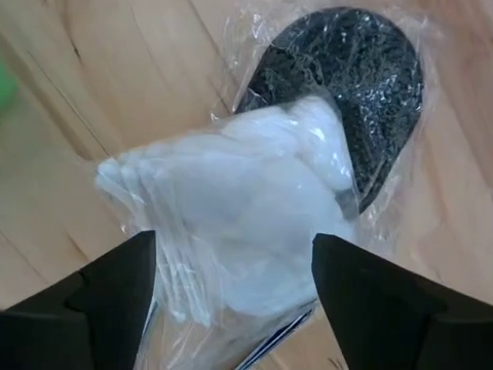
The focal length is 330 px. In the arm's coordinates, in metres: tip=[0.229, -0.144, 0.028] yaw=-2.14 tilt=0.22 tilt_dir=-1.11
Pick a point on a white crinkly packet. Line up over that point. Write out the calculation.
White crinkly packet: pixel (232, 222)
Going straight down, the gripper lands at: (230, 237)
Gap right in the image ≈ 0.000 m
Gap up in the image ≈ 0.005 m
Image right, in the arm's axes = (cos(yaw), sin(yaw)) = (cos(-2.14), sin(-2.14)) = (-0.539, -0.842)
Image up, in the arm's axes = (-sin(yaw), cos(yaw)) = (0.842, -0.539)
Move = gap right · image right + gap up · image up = 0.000 · (-0.539, -0.842) + 0.005 · (0.842, -0.539) = (0.004, -0.003) m
Target = tip + move = (0.229, -0.144) + (0.004, -0.003) = (0.233, -0.147) m
Distance to move = √(0.004² + (-0.003)²) = 0.005 m
Already lined up (within 0.02 m)? 0.005 < 0.02, so yes
